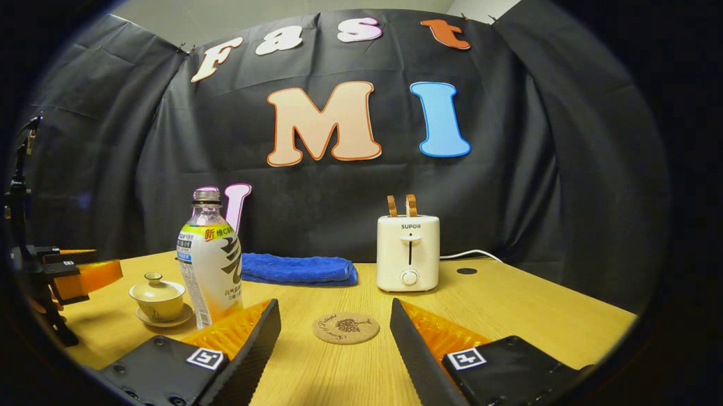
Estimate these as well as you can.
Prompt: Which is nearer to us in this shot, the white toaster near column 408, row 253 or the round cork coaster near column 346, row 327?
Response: The round cork coaster.

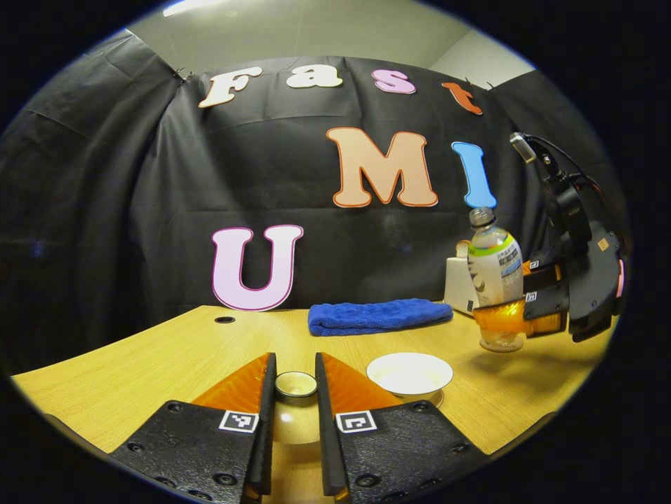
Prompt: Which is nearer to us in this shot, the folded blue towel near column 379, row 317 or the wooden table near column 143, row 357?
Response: The wooden table.

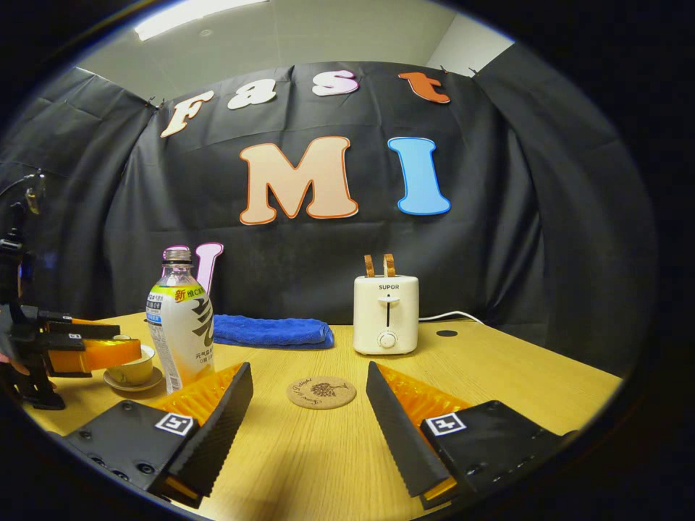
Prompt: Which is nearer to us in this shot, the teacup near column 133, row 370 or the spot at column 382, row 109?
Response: The teacup near column 133, row 370.

